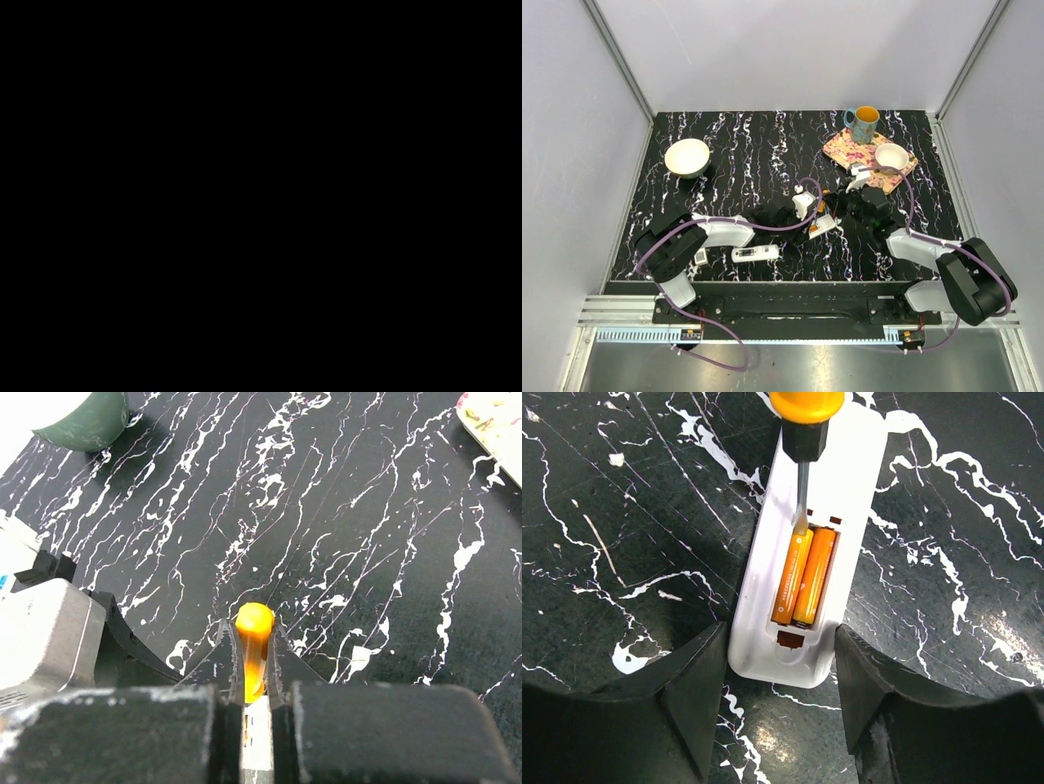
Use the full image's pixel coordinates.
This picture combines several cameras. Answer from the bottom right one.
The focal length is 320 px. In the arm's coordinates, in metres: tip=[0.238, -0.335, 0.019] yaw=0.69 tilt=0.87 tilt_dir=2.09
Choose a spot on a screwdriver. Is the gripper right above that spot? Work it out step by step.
Screwdriver: pixel (804, 437)
Spot straight below the gripper: (780, 632)
Error right in the picture: about -0.005 m (measured in the arm's xy plane; from this camera angle, the point appears right of the landing spot)
Error up in the picture: about 0.065 m
Picture right, in the arm's axes = (cos(yaw), sin(yaw)) = (cos(0.69), sin(0.69)) = (0.771, 0.637)
Picture up, in the arm's axes = (-sin(yaw), cos(yaw)) = (-0.637, 0.771)
Move = error right * picture right + error up * picture up = -0.005 * (0.771, 0.637) + 0.065 * (-0.637, 0.771) = (-0.045, 0.047) m
Goal = tip + move = (0.238, -0.335) + (-0.045, 0.047) = (0.193, -0.288) m
Length of the move = sqrt((-0.045)^2 + 0.047^2) = 0.065 m
Lined up (within 0.02 m)? 0.065 >= 0.02, so no
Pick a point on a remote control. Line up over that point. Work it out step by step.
Remote control: pixel (855, 490)
Spot straight below the gripper: (780, 632)
Error right in the picture: about 0.030 m
Error up in the picture: about 0.065 m
Picture right, in the arm's axes = (cos(yaw), sin(yaw)) = (cos(0.69), sin(0.69)) = (0.771, 0.637)
Picture up, in the arm's axes = (-sin(yaw), cos(yaw)) = (-0.637, 0.771)
Move = error right * picture right + error up * picture up = 0.030 * (0.771, 0.637) + 0.065 * (-0.637, 0.771) = (-0.018, 0.069) m
Goal = tip + move = (0.238, -0.335) + (-0.018, 0.069) = (0.220, -0.266) m
Length of the move = sqrt((-0.018)^2 + 0.069^2) = 0.071 m
Already lined up (within 0.02 m)? 0.071 >= 0.02, so no
